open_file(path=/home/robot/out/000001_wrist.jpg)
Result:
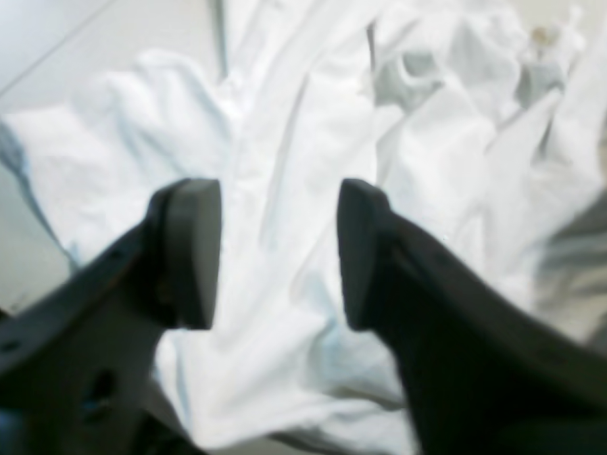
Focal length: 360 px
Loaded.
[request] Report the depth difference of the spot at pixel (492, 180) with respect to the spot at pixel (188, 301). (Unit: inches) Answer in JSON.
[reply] {"estimate_in": 9.2}
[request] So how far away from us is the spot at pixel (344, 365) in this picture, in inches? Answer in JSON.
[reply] {"estimate_in": 10.1}
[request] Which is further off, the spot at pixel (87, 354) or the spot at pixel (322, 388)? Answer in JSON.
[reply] {"estimate": "spot at pixel (322, 388)"}
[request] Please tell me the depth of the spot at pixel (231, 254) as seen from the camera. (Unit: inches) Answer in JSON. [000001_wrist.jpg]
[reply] {"estimate_in": 10.1}
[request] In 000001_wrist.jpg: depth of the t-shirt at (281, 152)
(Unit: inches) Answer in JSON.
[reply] {"estimate_in": 11.3}
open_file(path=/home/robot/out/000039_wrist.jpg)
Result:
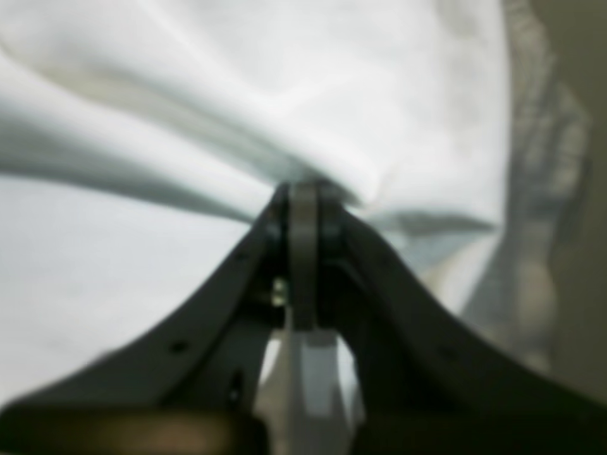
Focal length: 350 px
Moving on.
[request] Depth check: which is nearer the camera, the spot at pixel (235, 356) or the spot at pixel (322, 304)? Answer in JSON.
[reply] {"estimate": "spot at pixel (235, 356)"}
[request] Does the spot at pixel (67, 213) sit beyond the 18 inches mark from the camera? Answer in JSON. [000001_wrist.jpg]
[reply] {"estimate": false}
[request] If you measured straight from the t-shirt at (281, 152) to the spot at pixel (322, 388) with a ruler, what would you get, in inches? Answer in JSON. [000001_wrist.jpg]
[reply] {"estimate_in": 7.0}
